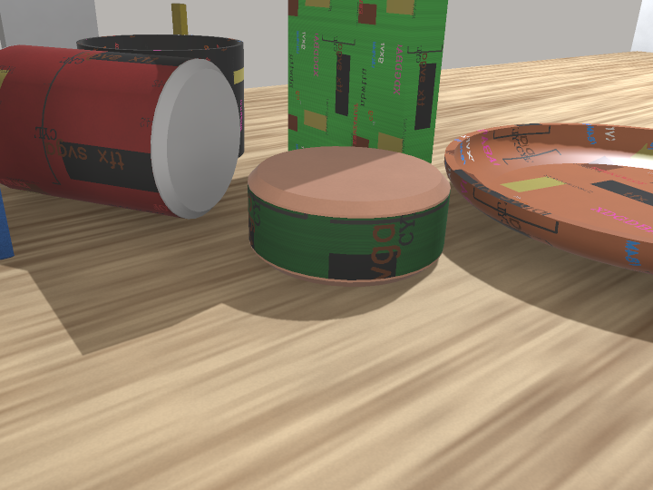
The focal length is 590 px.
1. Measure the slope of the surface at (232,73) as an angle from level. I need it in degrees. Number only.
89
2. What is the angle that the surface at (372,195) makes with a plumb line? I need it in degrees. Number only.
90
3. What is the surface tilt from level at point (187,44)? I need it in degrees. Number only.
89
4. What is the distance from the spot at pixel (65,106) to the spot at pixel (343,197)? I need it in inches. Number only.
5.2
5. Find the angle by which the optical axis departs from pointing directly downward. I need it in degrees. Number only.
66
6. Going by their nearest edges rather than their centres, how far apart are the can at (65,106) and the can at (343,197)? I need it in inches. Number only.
1.2
